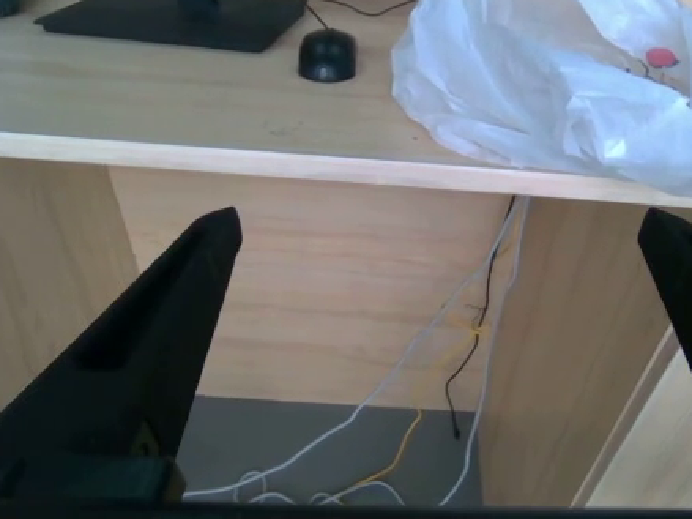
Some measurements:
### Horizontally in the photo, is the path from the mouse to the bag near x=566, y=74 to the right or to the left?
right

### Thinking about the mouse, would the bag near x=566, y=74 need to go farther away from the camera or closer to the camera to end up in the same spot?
farther

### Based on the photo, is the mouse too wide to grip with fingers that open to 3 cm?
Yep

